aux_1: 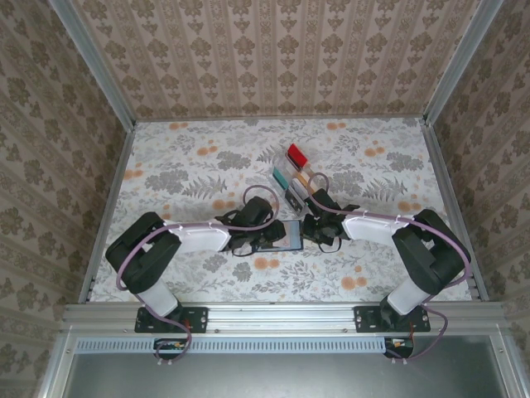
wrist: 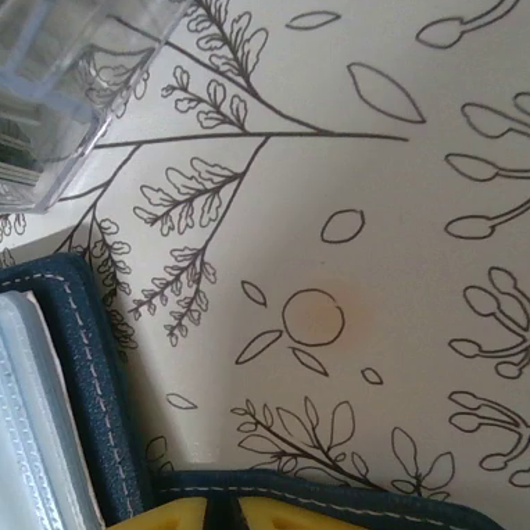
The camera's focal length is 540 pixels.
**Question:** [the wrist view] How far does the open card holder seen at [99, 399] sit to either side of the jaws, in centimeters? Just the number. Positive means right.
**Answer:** -2.1

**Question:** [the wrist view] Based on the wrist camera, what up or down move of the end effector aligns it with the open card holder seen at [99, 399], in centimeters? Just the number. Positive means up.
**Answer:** 2.1

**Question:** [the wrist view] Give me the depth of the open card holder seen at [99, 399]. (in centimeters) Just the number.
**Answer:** 9.0

